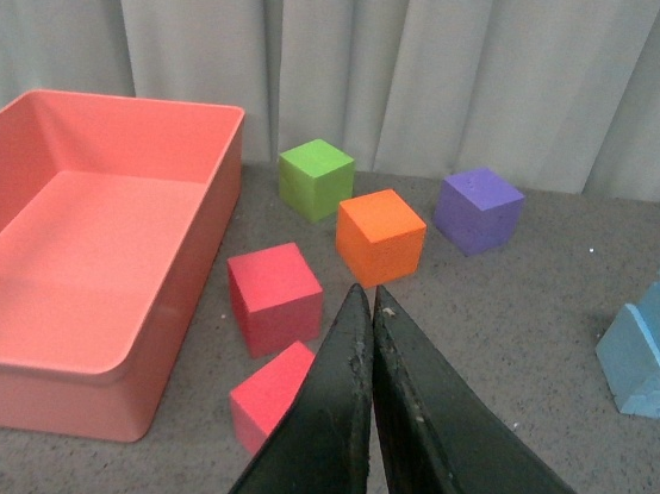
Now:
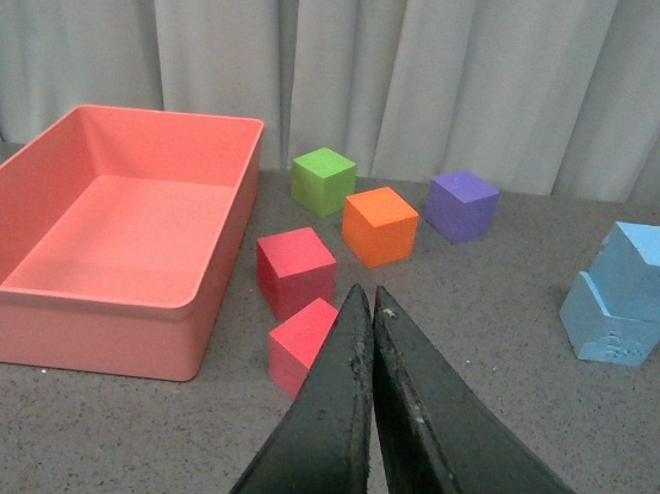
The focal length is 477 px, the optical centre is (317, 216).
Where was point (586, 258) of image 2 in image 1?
[627, 276]
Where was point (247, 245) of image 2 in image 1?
[223, 258]
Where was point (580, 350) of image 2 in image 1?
[624, 403]
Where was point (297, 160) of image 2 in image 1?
[284, 154]
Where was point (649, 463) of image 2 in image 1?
out of view
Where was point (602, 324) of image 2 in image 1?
[656, 377]
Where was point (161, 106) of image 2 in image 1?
[132, 90]
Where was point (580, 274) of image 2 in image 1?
[626, 307]
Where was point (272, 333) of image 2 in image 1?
[234, 393]
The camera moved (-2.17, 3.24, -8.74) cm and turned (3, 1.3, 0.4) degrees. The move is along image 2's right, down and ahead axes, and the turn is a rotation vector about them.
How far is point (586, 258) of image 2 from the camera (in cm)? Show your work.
Match in image 1: (627, 276)
Lens distortion: small
Corrected for the turn = (627, 276) rotated by (-3, -1.3, -0.4) degrees = (615, 298)
Parallax in y = 298 - 258 = 40 px
Pixels from centre = 298 - 216 = 82 px
Depth = (focal length * move down - pixels from centre * move ahead) / parallax = (477 * 3.24 - 82 * (-8.74)) / 40 = (1545.48 - (-716.68)) / 40 = 2262.16 / 40 = 56.6 cm
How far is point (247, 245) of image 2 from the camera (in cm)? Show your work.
Match in image 1: (223, 258)
Lens distortion: small
Corrected for the turn = (223, 258) rotated by (-3, -1.3, -0.4) degrees = (211, 284)
Parallax in y = 284 - 245 = 39 px
Pixels from centre = 284 - 216 = 68 px
Depth = (focal length * move down - pixels from centre * move ahead) / parallax = (477 * 3.24 - 68 * (-8.74)) / 39 = (1545.48 - (-594.32)) / 39 = 2139.8 / 39 = 54.9 cm
